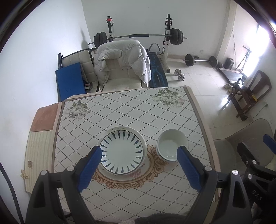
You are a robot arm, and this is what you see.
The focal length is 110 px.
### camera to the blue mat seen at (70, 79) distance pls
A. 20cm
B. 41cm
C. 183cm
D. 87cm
D

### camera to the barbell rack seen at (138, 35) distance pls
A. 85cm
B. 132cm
B

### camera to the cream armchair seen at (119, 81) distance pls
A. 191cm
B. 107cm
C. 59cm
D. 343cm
B

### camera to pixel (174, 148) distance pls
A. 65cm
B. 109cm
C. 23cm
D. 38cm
D

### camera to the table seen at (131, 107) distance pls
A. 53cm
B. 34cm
A

